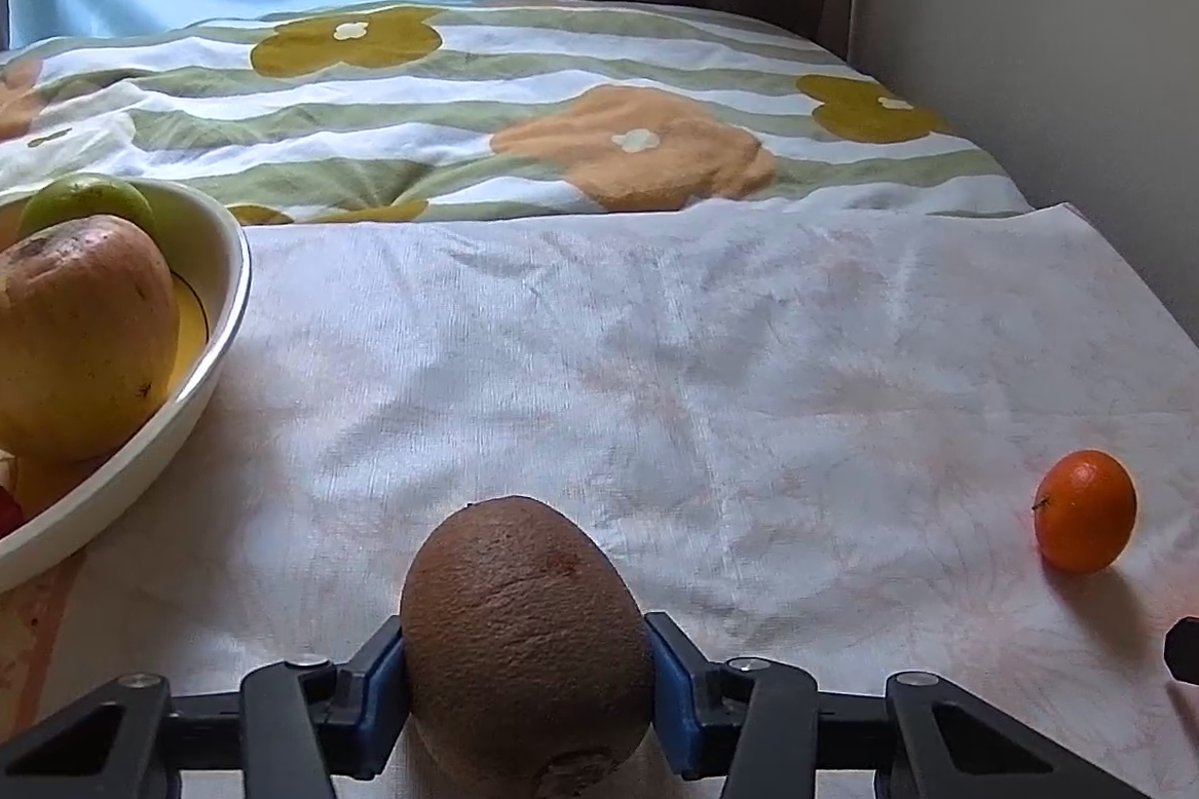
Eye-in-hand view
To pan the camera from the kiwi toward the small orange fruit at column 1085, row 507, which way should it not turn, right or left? left
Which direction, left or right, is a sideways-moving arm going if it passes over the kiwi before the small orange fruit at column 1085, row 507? right
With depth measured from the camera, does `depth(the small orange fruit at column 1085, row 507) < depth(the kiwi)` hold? no
